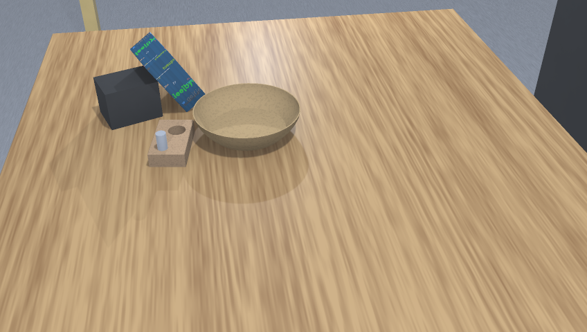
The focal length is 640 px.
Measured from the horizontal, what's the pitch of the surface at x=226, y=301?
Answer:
0 degrees
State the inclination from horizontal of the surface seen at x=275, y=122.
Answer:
0 degrees
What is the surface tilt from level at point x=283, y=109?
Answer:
51 degrees
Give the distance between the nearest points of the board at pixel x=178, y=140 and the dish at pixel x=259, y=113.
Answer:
4 mm
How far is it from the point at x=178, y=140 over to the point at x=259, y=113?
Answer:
107 mm
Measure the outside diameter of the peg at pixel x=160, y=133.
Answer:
10 mm
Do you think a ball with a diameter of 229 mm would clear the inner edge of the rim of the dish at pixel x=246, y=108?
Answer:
no
